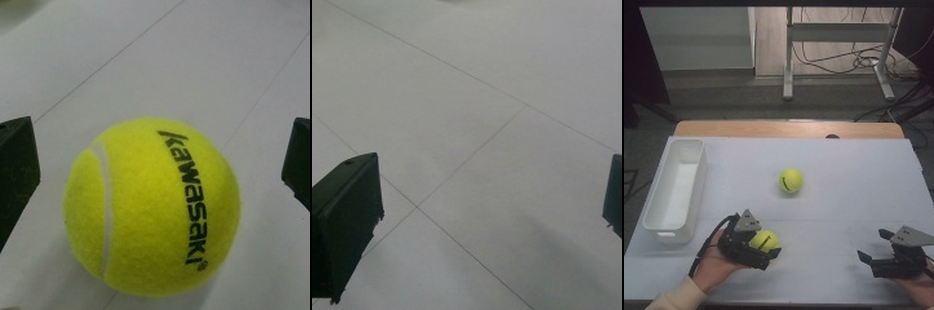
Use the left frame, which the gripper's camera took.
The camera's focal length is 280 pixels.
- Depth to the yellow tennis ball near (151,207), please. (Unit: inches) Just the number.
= 3.2
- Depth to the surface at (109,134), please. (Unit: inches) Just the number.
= 3.8
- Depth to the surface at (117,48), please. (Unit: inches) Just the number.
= 7.4
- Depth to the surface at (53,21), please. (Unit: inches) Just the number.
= 7.5
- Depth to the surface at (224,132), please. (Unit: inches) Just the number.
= 6.8
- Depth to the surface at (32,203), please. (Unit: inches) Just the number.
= 5.4
